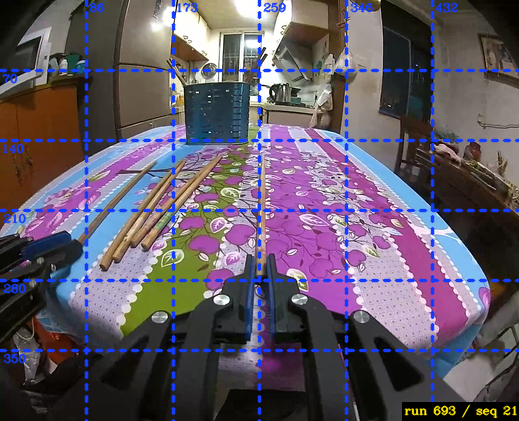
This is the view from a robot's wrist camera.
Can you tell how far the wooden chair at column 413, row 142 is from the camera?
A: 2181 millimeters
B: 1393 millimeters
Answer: B
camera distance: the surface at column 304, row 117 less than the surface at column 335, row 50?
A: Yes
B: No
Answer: B
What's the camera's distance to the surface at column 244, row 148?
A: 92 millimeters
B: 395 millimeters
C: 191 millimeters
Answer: B
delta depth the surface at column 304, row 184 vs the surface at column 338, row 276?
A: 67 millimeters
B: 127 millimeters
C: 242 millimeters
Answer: B
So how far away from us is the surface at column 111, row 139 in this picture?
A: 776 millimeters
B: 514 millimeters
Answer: A
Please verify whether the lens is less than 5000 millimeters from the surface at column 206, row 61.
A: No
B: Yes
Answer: B
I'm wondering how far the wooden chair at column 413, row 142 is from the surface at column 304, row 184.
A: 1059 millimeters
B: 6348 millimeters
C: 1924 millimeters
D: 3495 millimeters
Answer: C
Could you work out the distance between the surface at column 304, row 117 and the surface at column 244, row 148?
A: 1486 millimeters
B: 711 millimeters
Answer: A
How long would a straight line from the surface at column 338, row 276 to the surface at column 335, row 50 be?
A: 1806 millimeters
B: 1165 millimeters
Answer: A
